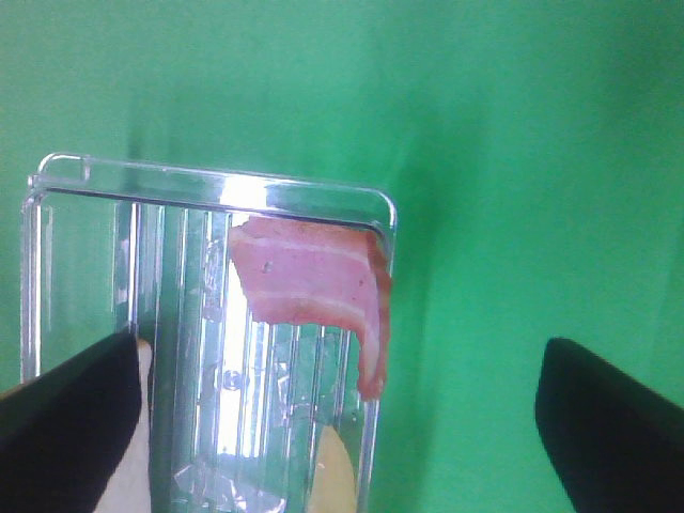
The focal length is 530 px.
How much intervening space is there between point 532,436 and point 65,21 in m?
0.259

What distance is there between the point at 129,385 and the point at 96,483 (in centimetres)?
2.0

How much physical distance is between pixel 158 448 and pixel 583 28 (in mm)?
250

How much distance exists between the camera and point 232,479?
0.807ft

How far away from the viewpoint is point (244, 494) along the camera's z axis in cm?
24.7

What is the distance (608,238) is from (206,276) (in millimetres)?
165

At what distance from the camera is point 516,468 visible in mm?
230

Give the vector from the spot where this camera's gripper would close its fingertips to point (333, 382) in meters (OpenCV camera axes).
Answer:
(-0.004, 0.031, 0.112)

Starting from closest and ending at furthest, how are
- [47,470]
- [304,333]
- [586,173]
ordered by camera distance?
1. [47,470]
2. [586,173]
3. [304,333]

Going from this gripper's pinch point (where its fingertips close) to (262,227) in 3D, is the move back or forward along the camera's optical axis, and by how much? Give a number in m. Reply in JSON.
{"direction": "forward", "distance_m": 0.099}

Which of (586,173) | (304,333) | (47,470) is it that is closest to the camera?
(47,470)

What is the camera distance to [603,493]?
97mm

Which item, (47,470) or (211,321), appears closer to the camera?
(47,470)

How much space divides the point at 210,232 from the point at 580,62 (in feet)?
0.530

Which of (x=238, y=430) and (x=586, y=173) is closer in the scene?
(x=586, y=173)

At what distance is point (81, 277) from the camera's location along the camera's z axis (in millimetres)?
239

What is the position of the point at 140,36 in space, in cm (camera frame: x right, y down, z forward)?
(-8.2, -8.2, 21.9)

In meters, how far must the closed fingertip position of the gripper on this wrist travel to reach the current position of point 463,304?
0.113

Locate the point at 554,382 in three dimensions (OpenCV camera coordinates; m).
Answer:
(0.045, 0.031, 0.114)

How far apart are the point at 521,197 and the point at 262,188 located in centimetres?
10.5

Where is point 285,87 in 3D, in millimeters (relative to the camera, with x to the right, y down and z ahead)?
(-23, -61, 217)

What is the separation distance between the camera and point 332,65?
0.700 ft

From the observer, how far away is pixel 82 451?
0.096 m

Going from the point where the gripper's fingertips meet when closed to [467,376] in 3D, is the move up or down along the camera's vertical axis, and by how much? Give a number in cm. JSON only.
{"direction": "down", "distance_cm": 2.7}

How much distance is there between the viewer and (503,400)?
8.91 inches

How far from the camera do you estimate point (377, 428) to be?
0.770 feet

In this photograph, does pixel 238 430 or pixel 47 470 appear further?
pixel 238 430
